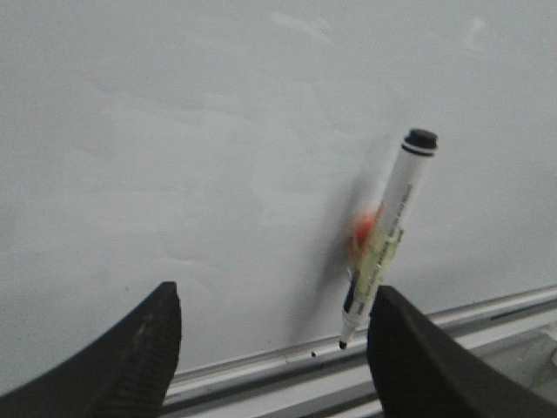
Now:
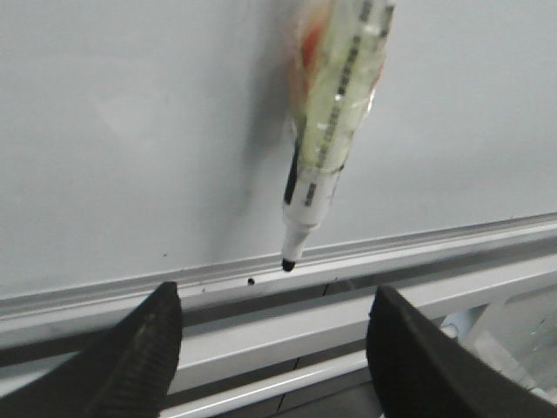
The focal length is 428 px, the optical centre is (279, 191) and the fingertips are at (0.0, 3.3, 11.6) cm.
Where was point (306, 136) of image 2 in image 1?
[359, 280]
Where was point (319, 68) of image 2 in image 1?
[368, 252]
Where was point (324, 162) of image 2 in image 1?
[369, 293]
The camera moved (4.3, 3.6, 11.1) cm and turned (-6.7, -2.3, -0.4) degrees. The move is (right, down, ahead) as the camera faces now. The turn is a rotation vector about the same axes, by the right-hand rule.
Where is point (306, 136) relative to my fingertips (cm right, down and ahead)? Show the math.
In image 1: (359, 280)
Lens distortion: small
Corrected for the turn = (359, 280) rotated by (6.7, 2.3, 0.4) degrees = (375, 230)
Parallax in y = 230 − 136 = 94 px
Pixels from centre = 230 − 191 = 39 px
Depth = (focal length × move down − pixels from centre × move ahead) / parallax = (428 × 3.6 − 39 × 11.1) / 94 = (1540.8 − 432.9) / 94 = 1107.9 / 94 = 11.8 cm
Right of the camera = (x − centre x) × depth / focal length = (306 − 279) × 11.8 / 428 = 0.7 cm
Down from the camera = (y − centre y) × depth / focal length = (136 − 191) × 11.8 / 428 = -1.5 cm
Offset = (right, down, depth) − fingertips = (0.7, -1.5, 11.8) − (0.0, 3.3, 11.6) = (0.7, -4.8, 0.2) cm
Would closing now pinch that exact spot? no
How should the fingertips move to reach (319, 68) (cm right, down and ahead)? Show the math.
In image 1: (368, 252)
Lens distortion: small
Corrected for the turn = (368, 252) rotated by (6.7, 2.3, 0.4) degrees = (385, 203)
Parallax in y = 203 − 68 = 135 px
Pixels from centre = 203 − 191 = 12 px
Depth = (focal length × move down − pixels from centre × move ahead) / parallax = (428 × 3.6 − 12 × 11.1) / 135 = (1540.8 − 133.2) / 135 = 1407.6 / 135 = 10.4 cm
Right of the camera = (x − centre x) × depth / focal length = (319 − 279) × 10.4 / 428 = 1.0 cm
Down from the camera = (y − centre y) × depth / focal length = (68 − 191) × 10.4 / 428 = -3.0 cm
Offset = (right, down, depth) − fingertips = (1.0, -3.0, 10.4) − (0.0, 3.3, 11.6) = (1.0, -6.3, -1.2) cm
Would closing now pinch that exact spot? no
